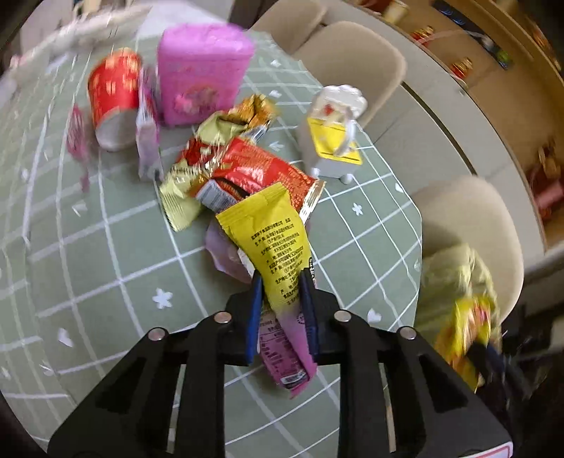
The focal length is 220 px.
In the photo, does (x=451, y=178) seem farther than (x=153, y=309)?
Yes

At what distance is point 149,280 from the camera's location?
0.128 metres

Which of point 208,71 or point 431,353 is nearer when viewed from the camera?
point 431,353

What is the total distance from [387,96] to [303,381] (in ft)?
2.551

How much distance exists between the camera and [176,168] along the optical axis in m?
0.148

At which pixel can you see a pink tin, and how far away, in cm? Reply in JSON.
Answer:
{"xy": [201, 74], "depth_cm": 13.4}

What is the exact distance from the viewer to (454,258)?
0.708 feet

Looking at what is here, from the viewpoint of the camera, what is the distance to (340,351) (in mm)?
63

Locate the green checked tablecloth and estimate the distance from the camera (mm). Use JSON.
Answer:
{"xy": [106, 268], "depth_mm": 117}

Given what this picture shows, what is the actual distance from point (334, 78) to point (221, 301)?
2.691 feet

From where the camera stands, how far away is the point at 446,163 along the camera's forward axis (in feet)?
2.137

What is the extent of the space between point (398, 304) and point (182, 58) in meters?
0.292

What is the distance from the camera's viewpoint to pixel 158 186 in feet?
0.510

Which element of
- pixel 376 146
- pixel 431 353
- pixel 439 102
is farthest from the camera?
pixel 376 146

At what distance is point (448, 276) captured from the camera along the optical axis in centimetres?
19.8

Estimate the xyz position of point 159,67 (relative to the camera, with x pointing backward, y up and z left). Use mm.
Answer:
(-118, 124, 95)

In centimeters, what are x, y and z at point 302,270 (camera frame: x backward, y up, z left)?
(-11.5, -2.5, -1.2)

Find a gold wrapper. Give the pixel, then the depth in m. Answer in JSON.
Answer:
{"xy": [240, 120], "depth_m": 0.176}

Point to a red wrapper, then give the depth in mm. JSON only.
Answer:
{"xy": [254, 173], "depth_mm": 144}

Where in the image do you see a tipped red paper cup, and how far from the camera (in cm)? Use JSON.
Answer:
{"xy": [113, 99], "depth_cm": 11.4}

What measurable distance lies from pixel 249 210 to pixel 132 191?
10.9 cm

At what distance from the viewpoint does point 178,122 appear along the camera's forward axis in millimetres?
175
